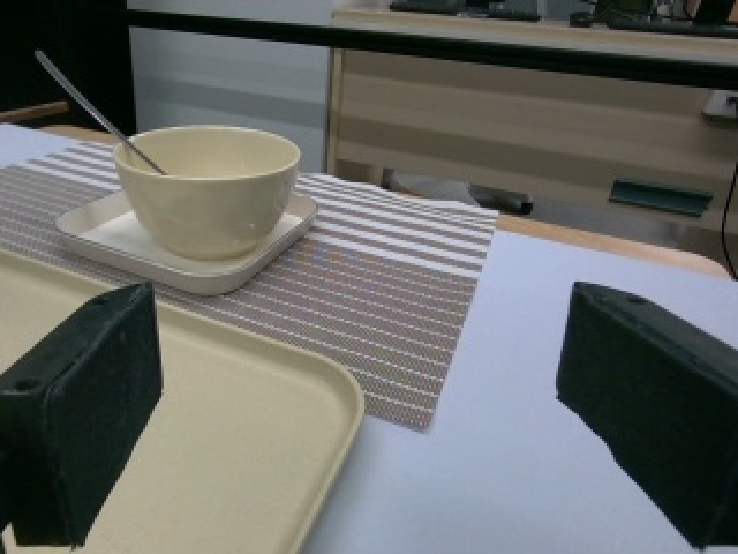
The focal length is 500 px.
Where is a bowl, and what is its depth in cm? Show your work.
Location: (208, 206)
Edge pixels: (125, 191), (291, 191)
Size in pixels = 291 - 125 = 166 px
Physical size: about 10.1 cm
Depth = focal length * physical size / size in pixels = 500 * 10.1 / 166 = 30.4 cm
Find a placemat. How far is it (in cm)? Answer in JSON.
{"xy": [360, 296], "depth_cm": 31.2}
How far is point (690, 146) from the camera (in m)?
1.170
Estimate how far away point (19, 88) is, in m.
1.177
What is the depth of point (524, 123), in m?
1.304
